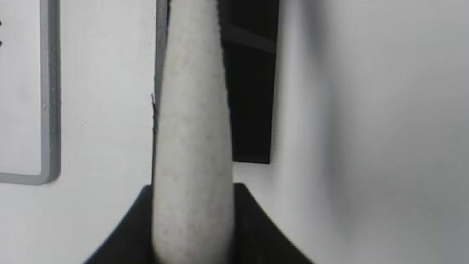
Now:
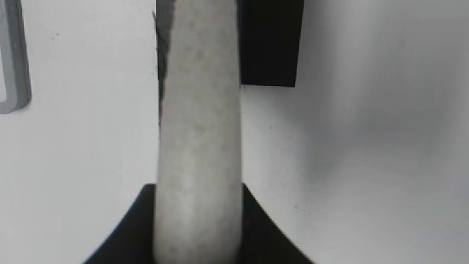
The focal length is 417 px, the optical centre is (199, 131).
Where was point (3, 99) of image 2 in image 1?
[38, 173]
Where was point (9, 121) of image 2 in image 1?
[40, 193]
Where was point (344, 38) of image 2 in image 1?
[307, 122]
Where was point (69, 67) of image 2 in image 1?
[93, 147]
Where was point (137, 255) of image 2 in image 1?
on the gripper
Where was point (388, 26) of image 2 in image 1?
[340, 113]
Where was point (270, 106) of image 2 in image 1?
[253, 177]
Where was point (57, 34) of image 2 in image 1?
[86, 121]
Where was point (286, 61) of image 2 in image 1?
[263, 140]
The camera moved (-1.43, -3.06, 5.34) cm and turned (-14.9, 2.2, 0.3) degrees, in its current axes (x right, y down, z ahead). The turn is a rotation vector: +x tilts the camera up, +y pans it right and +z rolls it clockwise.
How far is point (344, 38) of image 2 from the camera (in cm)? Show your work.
Same point in image 1: (307, 122)
Lens distortion: small
Without the rotation = (307, 122) rotated by (14.9, -2.2, -0.3) degrees = (294, 10)
Shift in x = 294 - 344 = -50 px
Pixels from centre = 294 - 199 = 95 px
Depth = (focal length * move right - pixels from centre * move ahead) / shift = (417 * (-1.43) - 95 * 5.34) / (-50) = (-596.31 - 507.3) / (-50) = -1103.61 / (-50) = 22.1 cm
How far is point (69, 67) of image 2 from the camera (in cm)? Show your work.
Same point in image 1: (93, 147)
Lens distortion: small
Without the rotation = (93, 147) rotated by (14.9, -2.2, -0.3) degrees = (73, 37)
Shift in y = 37 - 67 = -30 px
Pixels from centre = 37 - 131 = -94 px
Depth = (focal length * move down - pixels from centre * move ahead) / shift = (417 * (-3.06) - (-94) * 5.34) / (-30) = (-1276.02 - (-501.96)) / (-30) = -774.06 / (-30) = 25.8 cm
